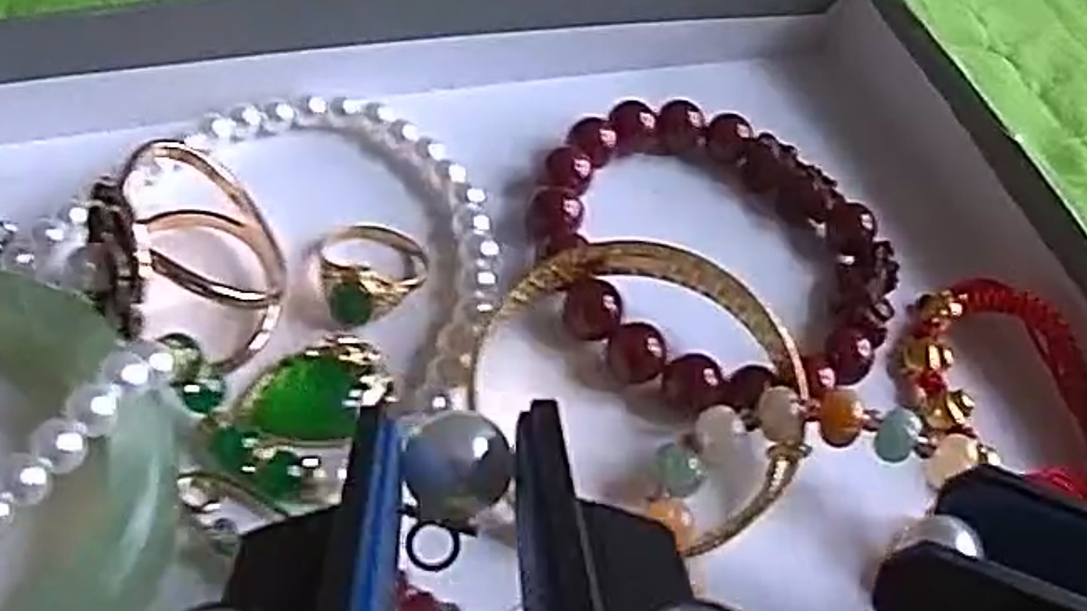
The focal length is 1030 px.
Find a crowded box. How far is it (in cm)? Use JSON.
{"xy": [293, 20], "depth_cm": 21.2}
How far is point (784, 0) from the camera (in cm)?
24.9
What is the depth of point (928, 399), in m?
0.189
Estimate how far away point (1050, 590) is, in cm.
10.9
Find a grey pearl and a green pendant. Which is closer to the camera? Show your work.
Grey pearl: pixel (458, 459), depth ≈ 11.6 cm
Green pendant: pixel (303, 400), depth ≈ 17.1 cm
Depths: 11.6 < 17.1
Closer to the camera: grey pearl
